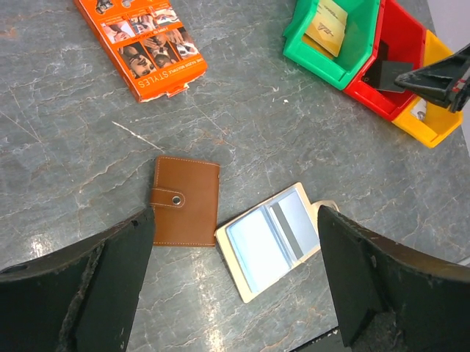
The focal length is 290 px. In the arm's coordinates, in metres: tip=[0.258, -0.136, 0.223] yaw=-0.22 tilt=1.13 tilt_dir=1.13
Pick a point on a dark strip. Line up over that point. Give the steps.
Dark strip: pixel (286, 227)
Where the gripper would land: (163, 228)
Error right in the image ≈ 0.172 m
Error up in the image ≈ 0.004 m
Image right, in the arm's axes = (cos(yaw), sin(yaw)) = (cos(-0.22), sin(-0.22)) = (0.976, -0.218)
Image up, in the arm's axes = (-sin(yaw), cos(yaw)) = (0.218, 0.976)
Move = error right * image right + error up * image up = 0.172 * (0.976, -0.218) + 0.004 * (0.218, 0.976) = (0.169, -0.034) m
Goal = tip + move = (0.258, -0.136) + (0.169, -0.034) = (0.427, -0.170) m
Length of the move = sqrt(0.169^2 + (-0.034)^2) = 0.172 m
Lined up before moving (within 0.02 m)? 0.172 >= 0.02, so no
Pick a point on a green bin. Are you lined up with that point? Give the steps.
Green bin: pixel (338, 71)
Where the gripper would land: (163, 228)
Error right in the image ≈ 0.253 m
Error up in the image ≈ 0.246 m
Image right, in the arm's axes = (cos(yaw), sin(yaw)) = (cos(-0.22), sin(-0.22)) = (0.976, -0.218)
Image up, in the arm's axes = (-sin(yaw), cos(yaw)) = (0.218, 0.976)
Move = error right * image right + error up * image up = 0.253 * (0.976, -0.218) + 0.246 * (0.218, 0.976) = (0.301, 0.185) m
Goal = tip + move = (0.258, -0.136) + (0.301, 0.185) = (0.559, 0.049) m
Length of the move = sqrt(0.301^2 + 0.185^2) = 0.353 m
Lined up (within 0.02 m)? 0.353 >= 0.02, so no
